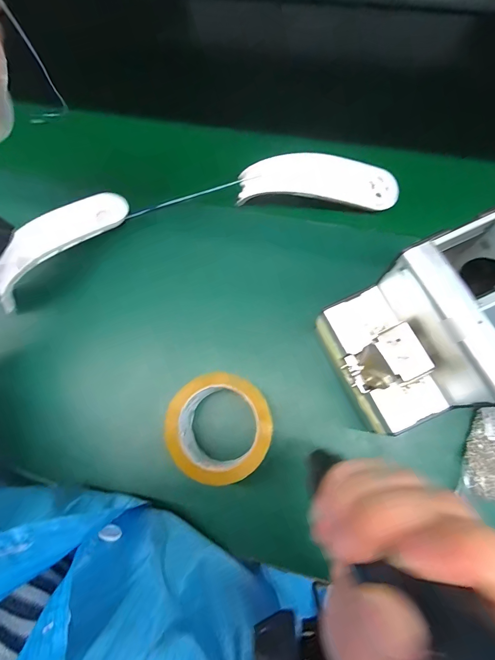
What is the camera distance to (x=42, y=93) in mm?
542

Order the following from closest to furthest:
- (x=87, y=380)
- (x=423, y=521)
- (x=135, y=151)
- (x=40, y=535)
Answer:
(x=423, y=521) < (x=40, y=535) < (x=87, y=380) < (x=135, y=151)

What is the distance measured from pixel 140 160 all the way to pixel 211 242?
208 millimetres

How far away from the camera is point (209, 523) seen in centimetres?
33.1

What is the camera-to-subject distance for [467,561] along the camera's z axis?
0.10 m

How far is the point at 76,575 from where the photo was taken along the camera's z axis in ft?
0.73

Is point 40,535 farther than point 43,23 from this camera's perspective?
No

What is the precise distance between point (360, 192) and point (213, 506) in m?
0.40

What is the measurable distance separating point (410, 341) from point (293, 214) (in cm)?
22.8

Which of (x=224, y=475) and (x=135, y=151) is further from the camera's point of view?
(x=135, y=151)

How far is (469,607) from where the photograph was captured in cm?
10.3

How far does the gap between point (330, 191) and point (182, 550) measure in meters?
0.42

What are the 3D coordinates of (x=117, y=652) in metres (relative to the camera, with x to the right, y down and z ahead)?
(-0.075, 0.185, 0.186)

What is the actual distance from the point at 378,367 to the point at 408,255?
0.307ft

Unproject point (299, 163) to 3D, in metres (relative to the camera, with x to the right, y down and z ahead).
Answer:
(0.062, -0.201, 0.390)

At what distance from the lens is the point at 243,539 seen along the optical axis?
32.4cm

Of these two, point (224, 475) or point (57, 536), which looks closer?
point (57, 536)

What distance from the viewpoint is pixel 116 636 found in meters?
0.19

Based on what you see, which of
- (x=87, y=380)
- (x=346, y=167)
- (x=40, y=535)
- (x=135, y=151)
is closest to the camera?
(x=40, y=535)

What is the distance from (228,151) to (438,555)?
1.736ft

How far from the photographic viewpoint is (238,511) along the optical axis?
33.6 centimetres

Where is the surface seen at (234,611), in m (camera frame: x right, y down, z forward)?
(-0.011, 0.248, 0.285)

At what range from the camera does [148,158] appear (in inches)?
20.12
